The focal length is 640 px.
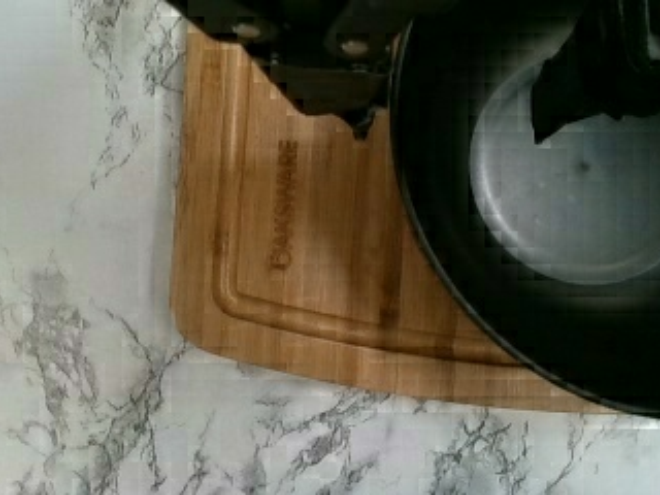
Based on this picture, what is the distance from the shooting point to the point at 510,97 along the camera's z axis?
0.809ft

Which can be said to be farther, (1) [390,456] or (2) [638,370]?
(1) [390,456]

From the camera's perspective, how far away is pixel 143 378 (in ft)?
0.83

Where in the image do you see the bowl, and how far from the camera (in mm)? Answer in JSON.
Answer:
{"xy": [590, 207], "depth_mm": 247}

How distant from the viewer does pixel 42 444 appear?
25.1cm

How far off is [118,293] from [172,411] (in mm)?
51

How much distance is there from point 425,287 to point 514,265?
35mm

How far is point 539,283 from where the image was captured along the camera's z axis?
0.792 ft

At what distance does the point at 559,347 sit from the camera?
222 millimetres

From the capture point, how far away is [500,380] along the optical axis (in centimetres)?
23.8

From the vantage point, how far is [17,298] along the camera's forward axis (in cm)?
25.5

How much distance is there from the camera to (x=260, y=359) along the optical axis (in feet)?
0.77

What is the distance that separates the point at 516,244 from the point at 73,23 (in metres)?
0.20

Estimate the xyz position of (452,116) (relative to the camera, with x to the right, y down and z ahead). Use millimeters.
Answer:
(46, -49, 238)

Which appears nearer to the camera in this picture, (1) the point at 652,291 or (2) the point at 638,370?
(2) the point at 638,370

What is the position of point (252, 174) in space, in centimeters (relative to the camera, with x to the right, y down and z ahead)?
(-2.9, -2.8, 24.0)

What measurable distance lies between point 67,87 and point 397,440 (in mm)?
195

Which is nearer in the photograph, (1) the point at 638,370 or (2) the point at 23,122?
(1) the point at 638,370
